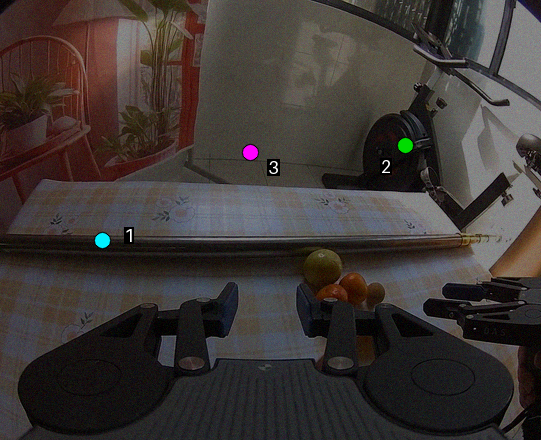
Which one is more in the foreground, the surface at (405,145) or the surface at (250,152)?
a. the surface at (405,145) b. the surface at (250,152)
a

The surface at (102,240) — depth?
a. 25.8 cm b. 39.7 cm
a

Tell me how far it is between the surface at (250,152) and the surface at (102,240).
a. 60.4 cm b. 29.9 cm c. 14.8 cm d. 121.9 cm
d

